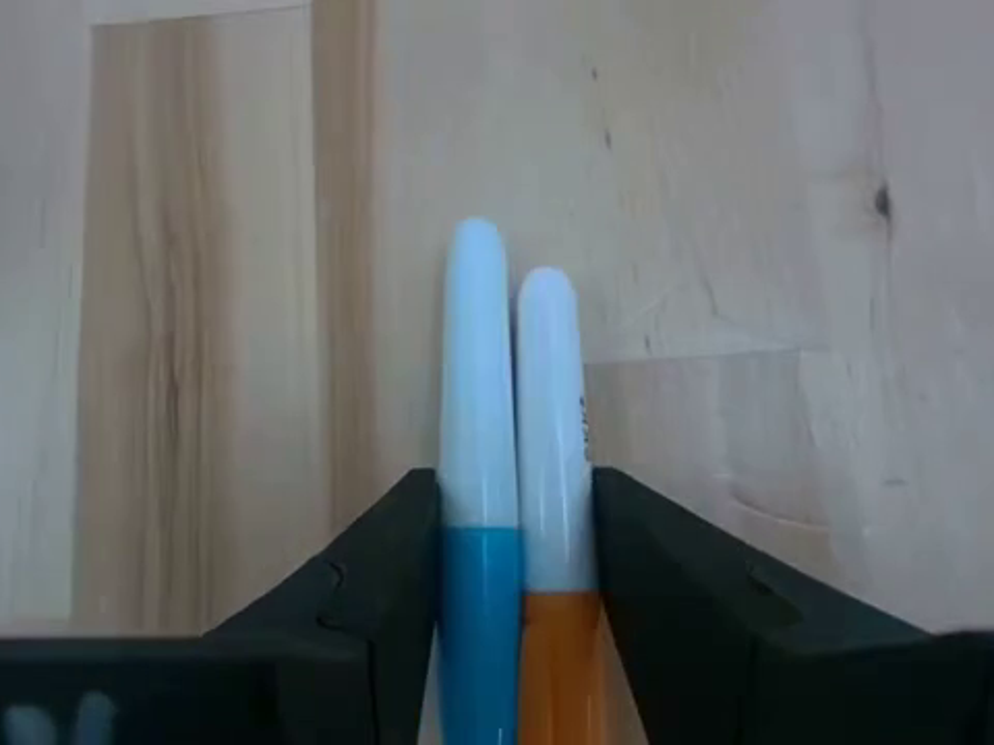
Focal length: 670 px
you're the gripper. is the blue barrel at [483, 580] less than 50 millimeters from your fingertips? yes
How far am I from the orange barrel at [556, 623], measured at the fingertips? 2.4 centimeters
